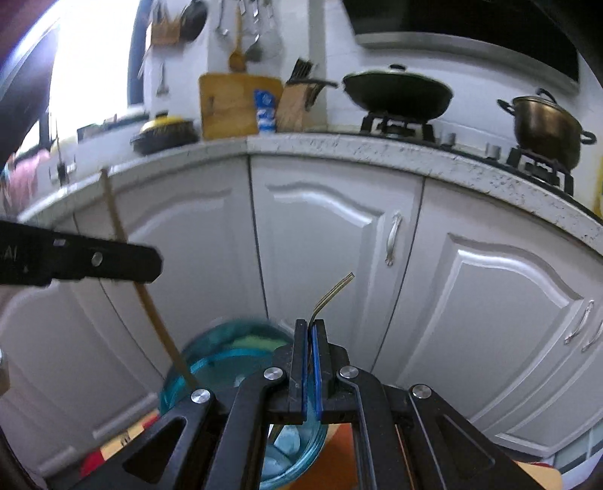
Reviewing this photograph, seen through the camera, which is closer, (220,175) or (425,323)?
(425,323)

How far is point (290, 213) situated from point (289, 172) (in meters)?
0.104

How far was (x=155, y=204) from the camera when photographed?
42.4 centimetres

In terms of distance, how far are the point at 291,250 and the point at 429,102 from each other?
1.805 ft

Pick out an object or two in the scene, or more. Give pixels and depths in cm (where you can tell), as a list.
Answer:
- cup (225, 357): 17.2 cm
- chopstick (143, 301)

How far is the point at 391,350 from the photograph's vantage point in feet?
1.802

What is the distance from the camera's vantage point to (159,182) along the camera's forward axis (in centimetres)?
40.9

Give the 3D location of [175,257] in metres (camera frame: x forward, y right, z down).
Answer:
(0.514, -0.318, -0.025)

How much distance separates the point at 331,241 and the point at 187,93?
78.6 centimetres

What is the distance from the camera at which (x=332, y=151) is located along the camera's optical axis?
1.281ft

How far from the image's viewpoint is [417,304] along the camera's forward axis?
44.1 centimetres

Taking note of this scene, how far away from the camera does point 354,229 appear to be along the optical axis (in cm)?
46.7

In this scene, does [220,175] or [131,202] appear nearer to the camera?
[131,202]

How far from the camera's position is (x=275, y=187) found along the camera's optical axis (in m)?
0.561

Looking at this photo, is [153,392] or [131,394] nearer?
[131,394]

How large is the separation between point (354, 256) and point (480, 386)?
46.4 centimetres

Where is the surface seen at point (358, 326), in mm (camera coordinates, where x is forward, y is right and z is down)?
(590, 145, 156)

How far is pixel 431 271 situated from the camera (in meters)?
0.391
